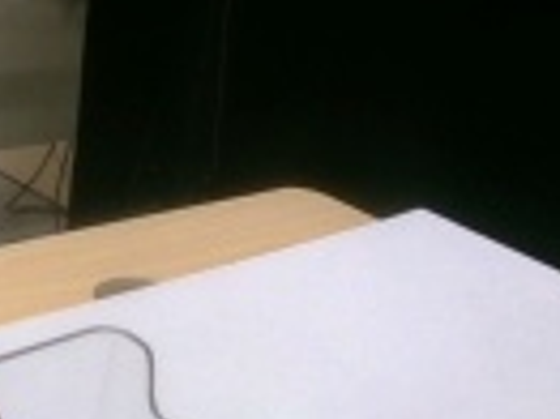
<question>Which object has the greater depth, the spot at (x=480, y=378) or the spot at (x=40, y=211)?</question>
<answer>spot at (x=40, y=211)</answer>
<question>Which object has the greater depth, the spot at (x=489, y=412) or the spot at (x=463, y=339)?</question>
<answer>spot at (x=463, y=339)</answer>
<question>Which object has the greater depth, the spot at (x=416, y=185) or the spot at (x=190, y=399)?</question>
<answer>spot at (x=416, y=185)</answer>
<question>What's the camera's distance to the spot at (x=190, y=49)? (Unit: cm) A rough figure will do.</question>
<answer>153</answer>
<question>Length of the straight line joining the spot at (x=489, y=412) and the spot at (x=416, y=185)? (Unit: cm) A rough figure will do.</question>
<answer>104</answer>
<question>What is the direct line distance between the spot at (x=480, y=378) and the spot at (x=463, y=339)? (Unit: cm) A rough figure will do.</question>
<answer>4</answer>
